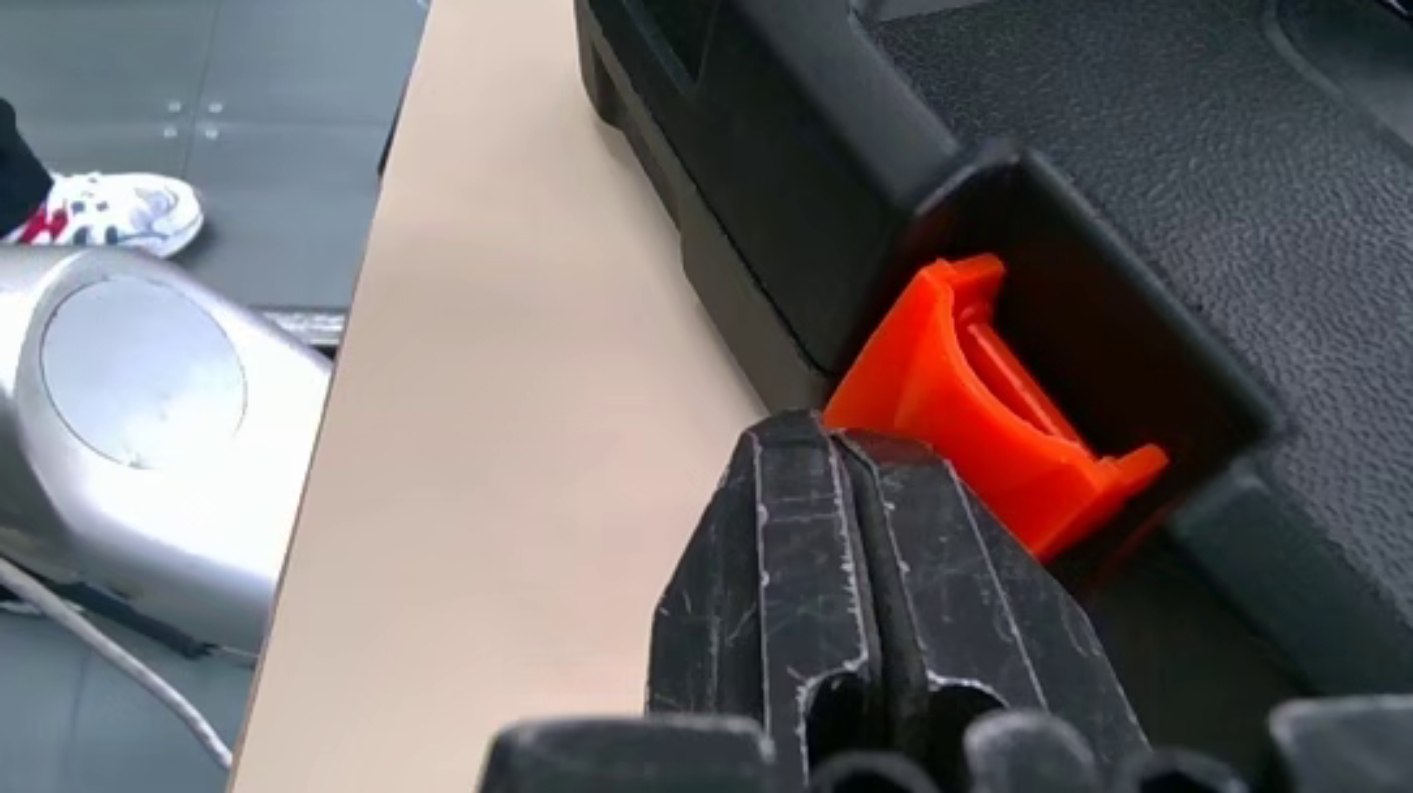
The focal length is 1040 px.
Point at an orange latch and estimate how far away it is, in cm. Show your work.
Pixel: (1007, 413)
Opposite edges: (881, 319), (1130, 500)
Span in pixels = sqrt((1130 - 881)**2 + (500 - 319)**2) = 308 px
True span ~ 3.0 cm
Distance from the camera = focal length * true span / span in pixels = 1040 * 3.0 / 308 = 10.1 cm
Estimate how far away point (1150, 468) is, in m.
0.10
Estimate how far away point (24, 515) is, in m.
0.27
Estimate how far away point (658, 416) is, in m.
0.15
